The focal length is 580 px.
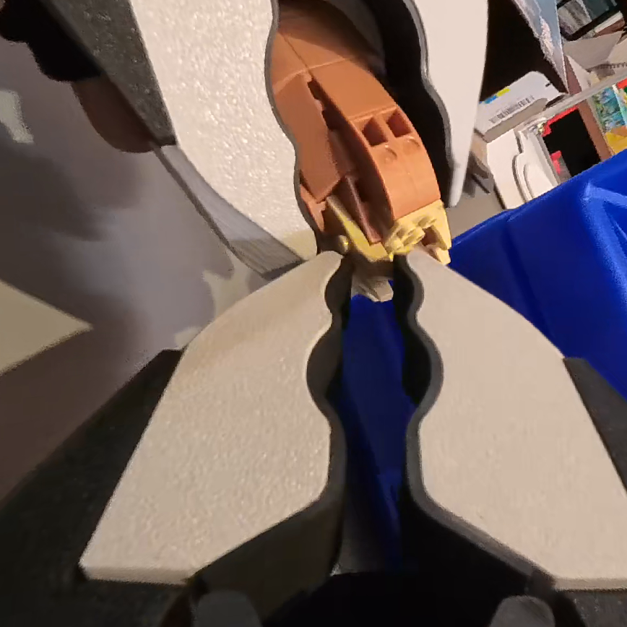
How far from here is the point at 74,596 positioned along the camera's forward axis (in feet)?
0.21

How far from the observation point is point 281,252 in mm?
137

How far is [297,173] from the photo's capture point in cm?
12.9

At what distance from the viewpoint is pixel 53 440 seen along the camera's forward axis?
0.546 feet

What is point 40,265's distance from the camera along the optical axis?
182 mm

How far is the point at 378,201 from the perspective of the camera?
0.447 feet

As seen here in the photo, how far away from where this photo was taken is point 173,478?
0.253 ft

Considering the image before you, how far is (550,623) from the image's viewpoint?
0.06 m

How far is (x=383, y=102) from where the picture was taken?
0.455ft
